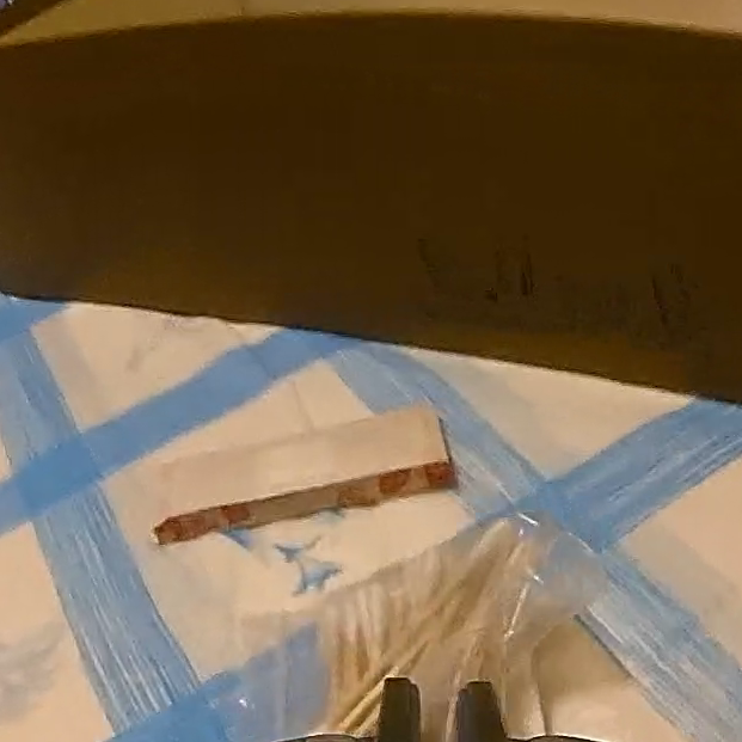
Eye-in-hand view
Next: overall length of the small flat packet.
Roughly 0.089 m
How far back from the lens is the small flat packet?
Roughly 0.254 m
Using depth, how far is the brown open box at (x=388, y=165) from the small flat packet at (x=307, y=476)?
Roughly 0.094 m
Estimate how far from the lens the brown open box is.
Roughly 0.249 m
